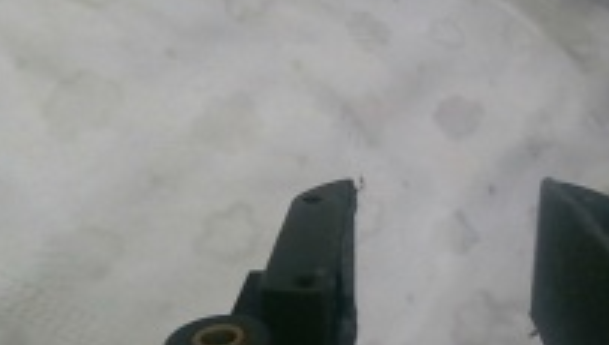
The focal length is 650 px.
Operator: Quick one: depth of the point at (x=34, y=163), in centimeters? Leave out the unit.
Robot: 15.3
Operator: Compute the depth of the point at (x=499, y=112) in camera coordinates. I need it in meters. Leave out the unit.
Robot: 0.233
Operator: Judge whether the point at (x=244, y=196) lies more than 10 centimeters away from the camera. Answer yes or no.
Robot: Yes
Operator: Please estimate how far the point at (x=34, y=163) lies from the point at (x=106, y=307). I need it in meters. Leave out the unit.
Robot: 0.037
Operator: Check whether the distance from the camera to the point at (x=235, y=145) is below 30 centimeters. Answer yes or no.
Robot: Yes
